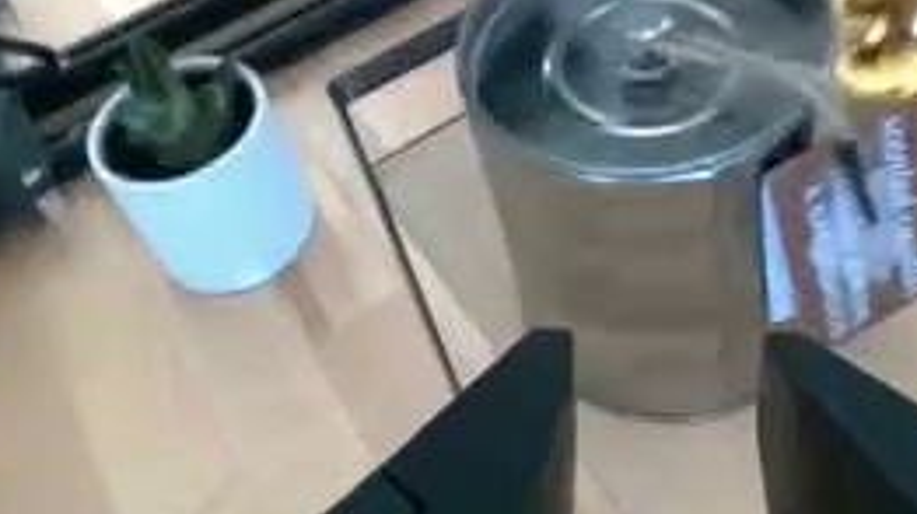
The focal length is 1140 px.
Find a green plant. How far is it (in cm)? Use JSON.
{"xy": [183, 110], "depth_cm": 46.4}
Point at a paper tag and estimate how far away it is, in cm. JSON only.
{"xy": [852, 267], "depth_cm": 22.7}
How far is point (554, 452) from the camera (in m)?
0.080
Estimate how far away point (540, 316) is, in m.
0.263
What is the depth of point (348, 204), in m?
0.523
